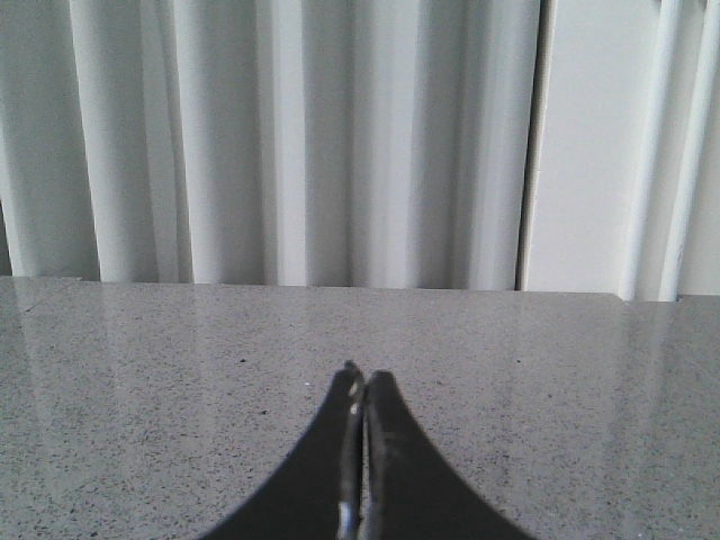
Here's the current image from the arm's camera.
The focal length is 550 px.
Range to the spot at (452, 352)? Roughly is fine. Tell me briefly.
Roughly 52 centimetres.
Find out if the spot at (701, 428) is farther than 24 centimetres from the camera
Yes.
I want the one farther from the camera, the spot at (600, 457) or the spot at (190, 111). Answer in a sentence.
The spot at (190, 111) is further.
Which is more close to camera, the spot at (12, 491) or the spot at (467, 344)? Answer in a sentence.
The nearer one is the spot at (12, 491).
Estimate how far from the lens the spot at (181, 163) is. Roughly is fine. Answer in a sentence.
Its depth is about 69 centimetres.
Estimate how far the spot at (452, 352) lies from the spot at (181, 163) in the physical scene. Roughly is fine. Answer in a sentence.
It comes to 41 centimetres.
